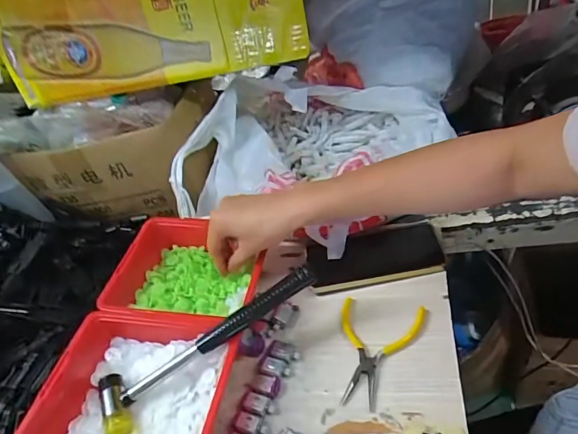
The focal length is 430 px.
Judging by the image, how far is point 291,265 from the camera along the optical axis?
55.3 centimetres

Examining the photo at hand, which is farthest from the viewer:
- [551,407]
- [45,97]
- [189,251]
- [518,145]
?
[45,97]

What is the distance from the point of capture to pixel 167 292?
509 millimetres

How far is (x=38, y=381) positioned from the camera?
46.4 centimetres

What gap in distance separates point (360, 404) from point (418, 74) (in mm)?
426

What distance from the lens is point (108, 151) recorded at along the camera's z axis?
59.9 cm

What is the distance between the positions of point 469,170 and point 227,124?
0.379 m

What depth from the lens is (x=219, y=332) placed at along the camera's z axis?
41.5 centimetres

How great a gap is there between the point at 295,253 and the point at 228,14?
1.068ft

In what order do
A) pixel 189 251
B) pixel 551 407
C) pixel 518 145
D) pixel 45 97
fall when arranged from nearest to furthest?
pixel 518 145 < pixel 551 407 < pixel 189 251 < pixel 45 97

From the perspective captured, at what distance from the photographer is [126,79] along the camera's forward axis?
621 mm

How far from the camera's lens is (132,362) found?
45.1 centimetres

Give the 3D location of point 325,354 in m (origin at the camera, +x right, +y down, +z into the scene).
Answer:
(0.039, 0.145, 0.437)

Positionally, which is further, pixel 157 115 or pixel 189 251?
pixel 157 115

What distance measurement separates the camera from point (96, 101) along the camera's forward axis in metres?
0.624

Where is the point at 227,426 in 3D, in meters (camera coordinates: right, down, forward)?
(-0.059, 0.203, 0.407)

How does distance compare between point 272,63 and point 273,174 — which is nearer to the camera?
point 273,174

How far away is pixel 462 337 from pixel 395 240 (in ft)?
1.156

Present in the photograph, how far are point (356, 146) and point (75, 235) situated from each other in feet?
1.396

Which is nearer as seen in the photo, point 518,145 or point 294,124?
point 518,145

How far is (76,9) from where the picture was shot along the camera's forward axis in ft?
1.881

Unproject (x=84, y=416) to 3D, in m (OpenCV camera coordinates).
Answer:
(-0.195, 0.191, 0.412)

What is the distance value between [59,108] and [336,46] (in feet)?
1.330
